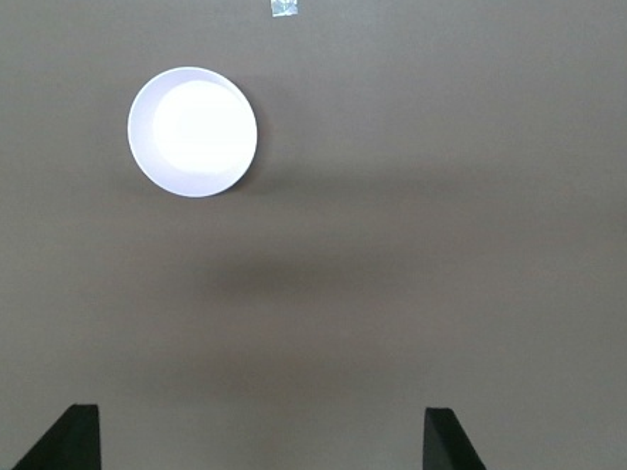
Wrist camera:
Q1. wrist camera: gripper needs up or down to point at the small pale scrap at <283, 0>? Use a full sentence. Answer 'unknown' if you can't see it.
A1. To point straight at the small pale scrap at <283, 0>, the robot's hand shifts in its camera picture up.

